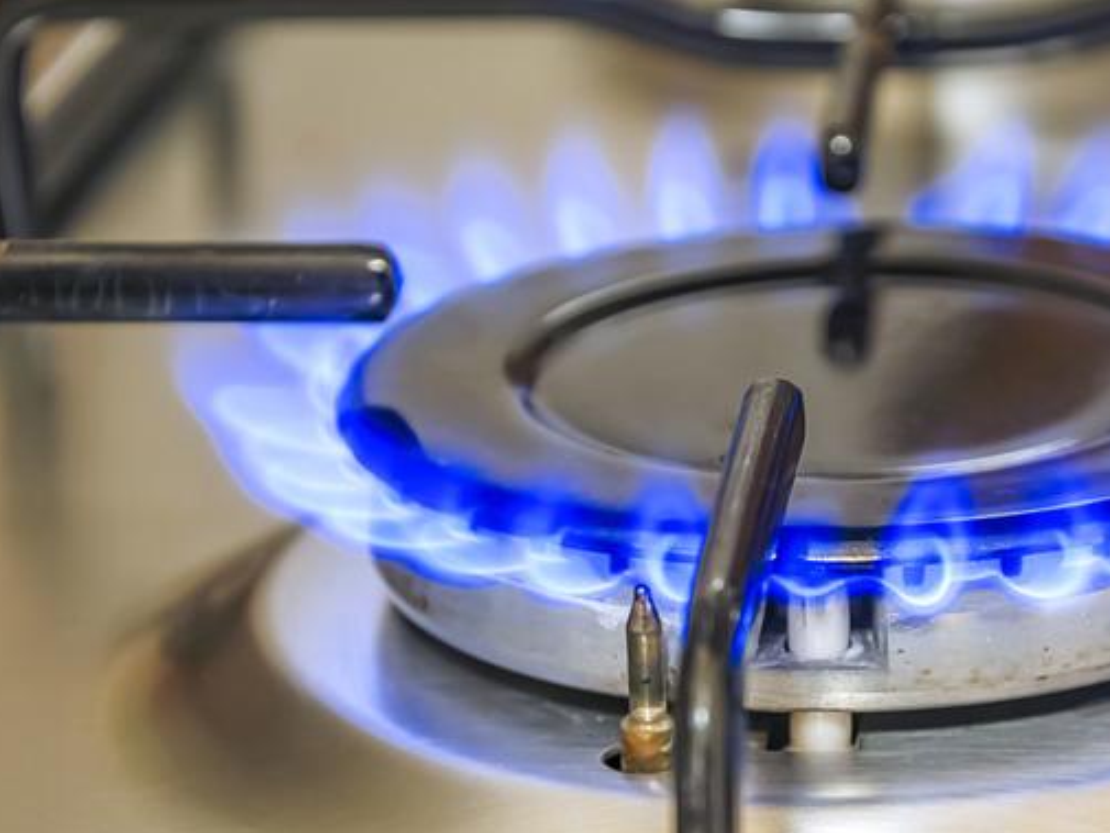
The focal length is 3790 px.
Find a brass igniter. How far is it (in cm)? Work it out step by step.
Position in the image: (647, 691)
Opposite edges: (642, 585), (649, 772)
Size in pixels = √((649 − 642)² + (772 − 585)²) = 187 px
True size ≈ 1.3 cm
Distance from the camera = focal length × true size ÷ size in pixels = 3790 × 1.3 ÷ 187 = 26.3 cm
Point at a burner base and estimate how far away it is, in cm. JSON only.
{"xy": [873, 636], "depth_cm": 26.7}
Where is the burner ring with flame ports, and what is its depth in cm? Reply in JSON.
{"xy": [911, 456], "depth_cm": 28.5}
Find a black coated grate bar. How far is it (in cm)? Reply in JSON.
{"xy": [719, 697], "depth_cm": 22.6}
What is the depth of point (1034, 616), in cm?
26.7
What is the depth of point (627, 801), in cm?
26.4
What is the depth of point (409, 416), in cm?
28.4
